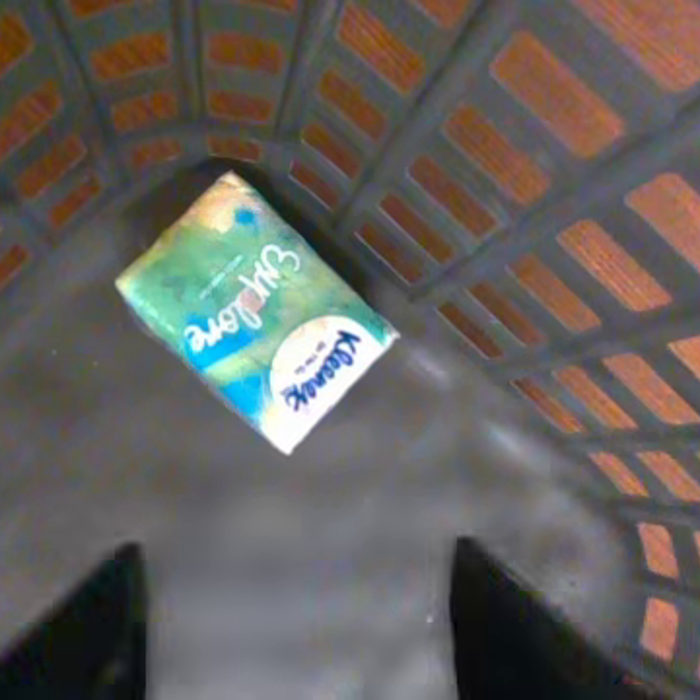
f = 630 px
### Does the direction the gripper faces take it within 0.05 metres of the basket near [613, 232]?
no

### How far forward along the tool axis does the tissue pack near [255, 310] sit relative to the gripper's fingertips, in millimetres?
103

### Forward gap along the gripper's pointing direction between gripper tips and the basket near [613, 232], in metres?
0.047

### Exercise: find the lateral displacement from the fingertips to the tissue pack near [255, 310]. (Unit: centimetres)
left: 1.4

